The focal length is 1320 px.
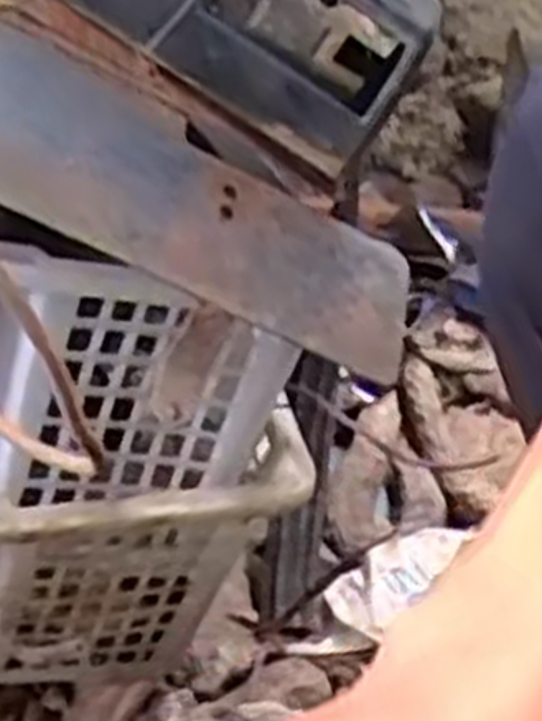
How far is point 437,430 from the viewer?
0.856m

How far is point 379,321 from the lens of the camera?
56.7 centimetres

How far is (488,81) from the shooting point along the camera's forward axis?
102.2cm

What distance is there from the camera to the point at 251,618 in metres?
0.763

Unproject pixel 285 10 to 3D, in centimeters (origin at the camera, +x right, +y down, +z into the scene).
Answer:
(0.6, -14.6, 55.0)

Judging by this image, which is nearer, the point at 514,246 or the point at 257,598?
the point at 514,246

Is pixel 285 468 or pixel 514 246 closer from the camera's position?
pixel 514 246

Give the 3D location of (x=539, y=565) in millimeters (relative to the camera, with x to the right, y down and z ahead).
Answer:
(55, 42, 275)

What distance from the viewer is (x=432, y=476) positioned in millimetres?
836

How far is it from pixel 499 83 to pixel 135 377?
1.819 feet

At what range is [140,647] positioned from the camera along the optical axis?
68.0 centimetres

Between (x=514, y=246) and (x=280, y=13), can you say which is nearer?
(x=514, y=246)

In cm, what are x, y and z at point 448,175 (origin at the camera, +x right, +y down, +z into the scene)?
(13.8, -14.5, 103.2)

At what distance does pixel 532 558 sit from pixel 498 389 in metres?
0.616

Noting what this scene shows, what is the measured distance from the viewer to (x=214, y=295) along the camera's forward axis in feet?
1.733

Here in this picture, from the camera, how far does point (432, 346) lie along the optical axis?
2.939 feet

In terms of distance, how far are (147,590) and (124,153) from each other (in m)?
0.224

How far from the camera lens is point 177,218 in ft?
1.717

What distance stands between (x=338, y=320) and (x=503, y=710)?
315 mm

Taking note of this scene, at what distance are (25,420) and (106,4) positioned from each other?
17.4 centimetres

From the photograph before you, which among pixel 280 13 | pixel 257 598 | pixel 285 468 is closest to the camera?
pixel 280 13

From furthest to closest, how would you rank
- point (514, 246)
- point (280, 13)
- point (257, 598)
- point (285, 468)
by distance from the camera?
point (257, 598), point (285, 468), point (280, 13), point (514, 246)

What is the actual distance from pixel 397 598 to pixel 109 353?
0.284 meters
